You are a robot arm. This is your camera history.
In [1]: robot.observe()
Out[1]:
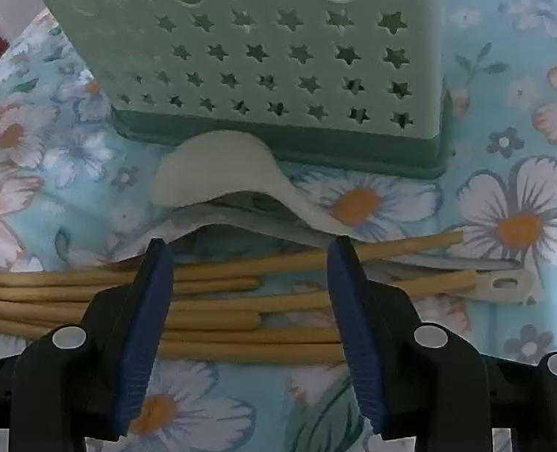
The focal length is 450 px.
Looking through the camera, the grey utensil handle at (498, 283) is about 153 mm away.
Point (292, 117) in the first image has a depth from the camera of 194 mm.
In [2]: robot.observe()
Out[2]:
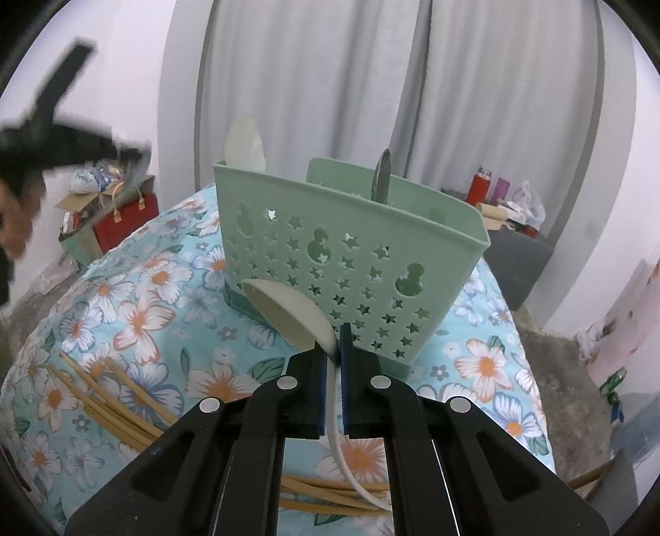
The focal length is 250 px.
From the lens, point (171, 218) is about 335 mm away.
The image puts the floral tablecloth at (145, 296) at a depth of 187 mm.
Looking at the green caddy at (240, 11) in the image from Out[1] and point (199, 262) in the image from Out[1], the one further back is point (199, 262) in the image from Out[1].
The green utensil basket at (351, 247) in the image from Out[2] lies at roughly 147 mm from the camera.
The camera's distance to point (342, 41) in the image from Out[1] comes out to 147 mm.
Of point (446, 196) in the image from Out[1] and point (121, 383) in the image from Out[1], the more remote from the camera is point (446, 196) in the image from Out[1].
